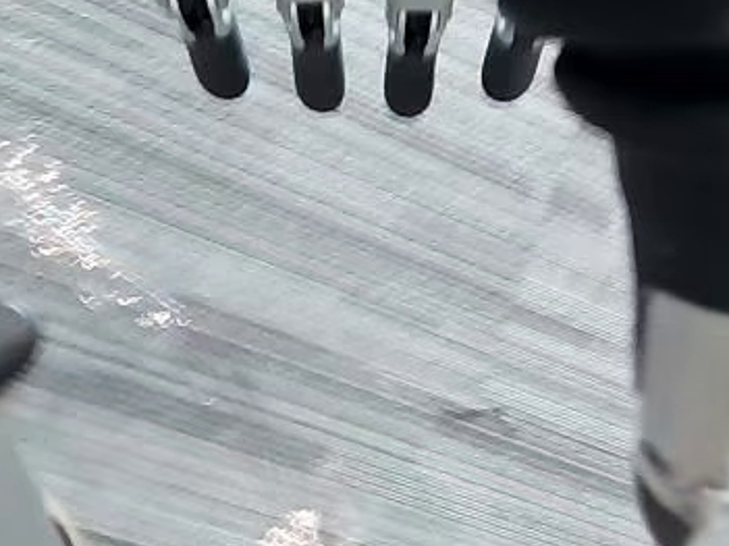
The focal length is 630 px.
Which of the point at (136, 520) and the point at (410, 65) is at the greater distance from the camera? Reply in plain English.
I'd go with the point at (136, 520).

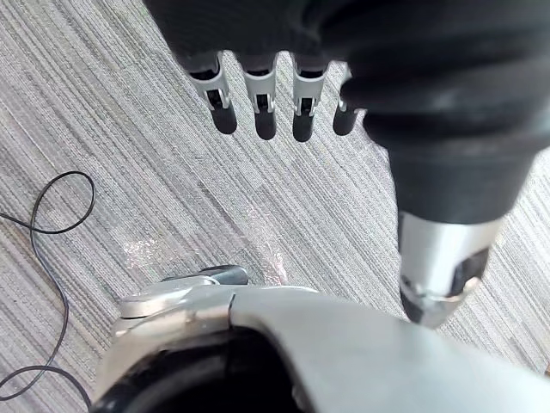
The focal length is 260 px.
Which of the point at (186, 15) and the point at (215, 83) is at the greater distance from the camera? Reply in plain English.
I'd go with the point at (215, 83).

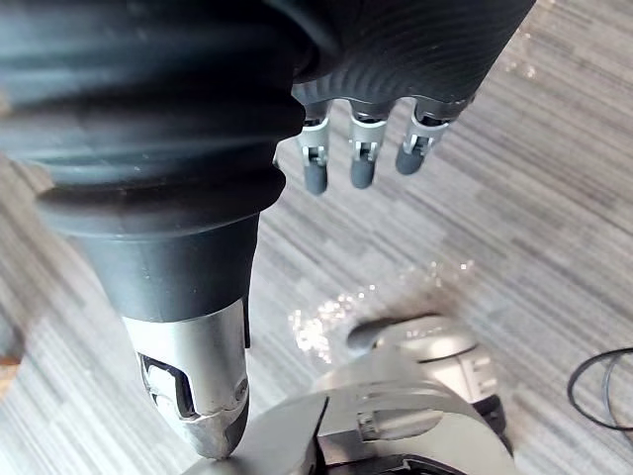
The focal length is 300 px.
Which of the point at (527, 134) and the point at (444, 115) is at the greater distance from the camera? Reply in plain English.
I'd go with the point at (527, 134).

